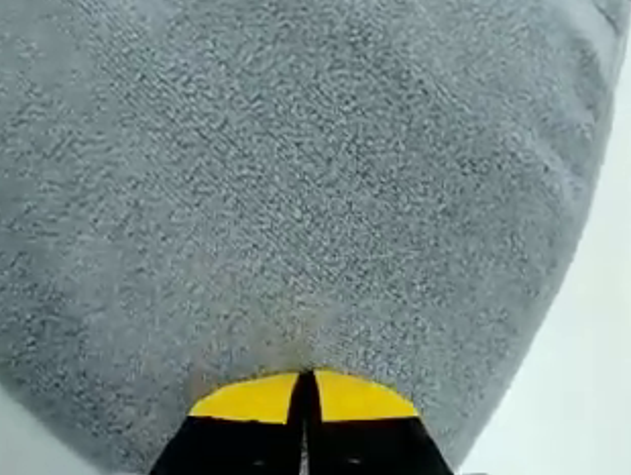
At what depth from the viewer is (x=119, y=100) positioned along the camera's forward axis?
0.357ft

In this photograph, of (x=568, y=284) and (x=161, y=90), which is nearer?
(x=161, y=90)

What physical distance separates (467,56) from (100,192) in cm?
13.2

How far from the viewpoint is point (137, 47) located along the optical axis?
0.361ft

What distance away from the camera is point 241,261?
0.392ft

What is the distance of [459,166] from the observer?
0.138 metres

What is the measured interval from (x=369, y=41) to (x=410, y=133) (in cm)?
3.3

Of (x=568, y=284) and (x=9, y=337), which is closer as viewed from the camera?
(x=9, y=337)

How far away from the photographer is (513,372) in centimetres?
14.9

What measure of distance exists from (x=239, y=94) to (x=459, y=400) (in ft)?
0.410

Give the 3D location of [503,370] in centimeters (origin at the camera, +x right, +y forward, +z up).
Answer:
(7.0, 14.6, -5.1)

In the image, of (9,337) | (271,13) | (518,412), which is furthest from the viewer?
(518,412)

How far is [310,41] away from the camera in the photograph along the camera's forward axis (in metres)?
0.125

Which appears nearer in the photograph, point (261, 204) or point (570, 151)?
point (261, 204)

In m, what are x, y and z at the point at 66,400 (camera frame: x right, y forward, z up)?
(-0.072, 0.106, -0.051)

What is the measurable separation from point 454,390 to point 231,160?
0.106m

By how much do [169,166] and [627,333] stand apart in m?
0.220

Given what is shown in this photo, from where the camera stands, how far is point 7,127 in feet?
0.325

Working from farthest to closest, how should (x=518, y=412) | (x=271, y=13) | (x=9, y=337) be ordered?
(x=518, y=412)
(x=271, y=13)
(x=9, y=337)

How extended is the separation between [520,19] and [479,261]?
0.348 feet

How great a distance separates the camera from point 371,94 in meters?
0.130

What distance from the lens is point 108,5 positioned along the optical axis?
0.108m

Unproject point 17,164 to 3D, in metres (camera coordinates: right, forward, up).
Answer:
(-0.085, 0.100, 0.018)
